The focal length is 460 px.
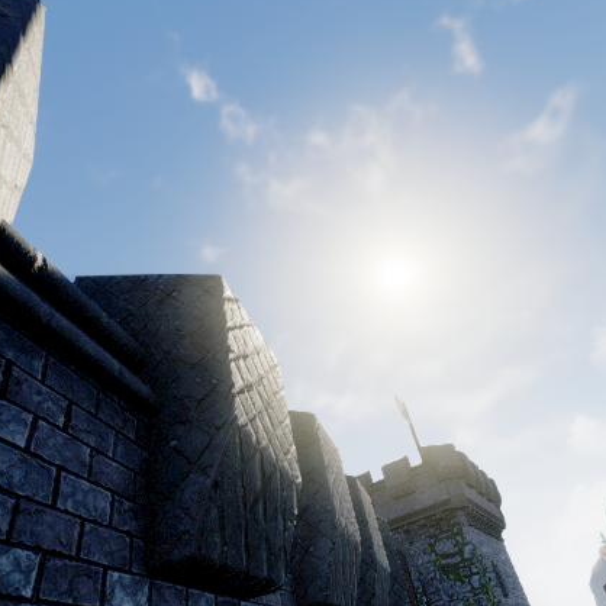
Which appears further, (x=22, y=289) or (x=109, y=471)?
(x=109, y=471)

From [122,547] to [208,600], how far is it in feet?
2.95

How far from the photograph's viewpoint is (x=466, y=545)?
2375 cm

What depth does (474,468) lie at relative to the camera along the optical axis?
2917 cm

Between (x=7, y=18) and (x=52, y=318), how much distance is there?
46.0 inches

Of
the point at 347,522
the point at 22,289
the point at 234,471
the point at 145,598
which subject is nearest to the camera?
the point at 22,289

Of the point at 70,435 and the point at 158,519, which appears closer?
the point at 70,435

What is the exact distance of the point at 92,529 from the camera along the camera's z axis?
2027mm

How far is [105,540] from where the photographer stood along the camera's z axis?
209cm

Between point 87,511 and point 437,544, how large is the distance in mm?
26464

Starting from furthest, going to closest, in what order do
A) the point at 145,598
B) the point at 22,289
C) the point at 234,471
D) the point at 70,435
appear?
the point at 234,471
the point at 145,598
the point at 70,435
the point at 22,289

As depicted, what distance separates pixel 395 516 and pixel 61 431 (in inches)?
1055

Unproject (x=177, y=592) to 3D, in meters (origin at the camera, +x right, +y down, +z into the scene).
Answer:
(-0.65, 1.51, 2.50)

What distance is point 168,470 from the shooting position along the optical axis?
254 centimetres

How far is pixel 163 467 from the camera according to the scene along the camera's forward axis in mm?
2563

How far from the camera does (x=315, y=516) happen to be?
4.66 meters

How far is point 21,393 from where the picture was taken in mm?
1873

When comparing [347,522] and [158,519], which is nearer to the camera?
[158,519]

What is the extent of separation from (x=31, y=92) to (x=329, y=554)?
4.33 metres

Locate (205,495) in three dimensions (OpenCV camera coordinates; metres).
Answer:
(-0.49, 0.97, 2.40)

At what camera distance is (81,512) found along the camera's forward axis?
2000 millimetres

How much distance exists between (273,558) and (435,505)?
24.7 meters

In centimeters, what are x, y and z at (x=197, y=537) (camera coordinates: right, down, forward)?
(-50, 113, 231)
